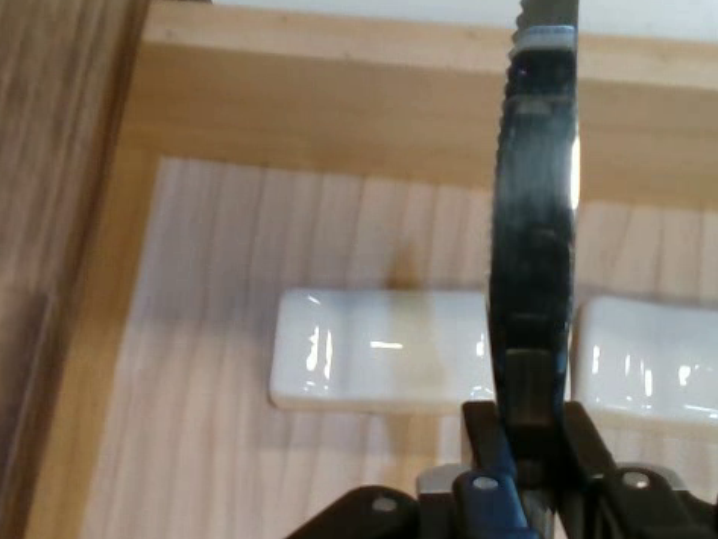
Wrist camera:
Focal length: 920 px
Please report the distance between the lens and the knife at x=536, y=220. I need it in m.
0.156 metres
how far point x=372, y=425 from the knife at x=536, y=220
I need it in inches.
7.5 inches
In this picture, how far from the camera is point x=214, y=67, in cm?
30.0 centimetres
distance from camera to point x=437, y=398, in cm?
31.6 centimetres
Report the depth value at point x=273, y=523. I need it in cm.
32.4 centimetres
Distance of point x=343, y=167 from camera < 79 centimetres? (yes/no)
yes
